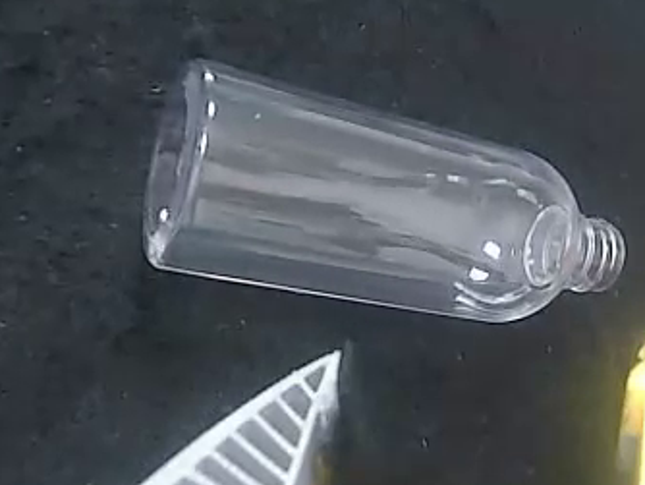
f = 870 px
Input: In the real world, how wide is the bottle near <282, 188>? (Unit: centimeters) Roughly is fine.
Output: 4 centimeters.
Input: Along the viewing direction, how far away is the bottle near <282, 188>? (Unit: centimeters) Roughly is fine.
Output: 17 centimeters.
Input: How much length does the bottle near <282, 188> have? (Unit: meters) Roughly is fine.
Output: 0.11 meters.
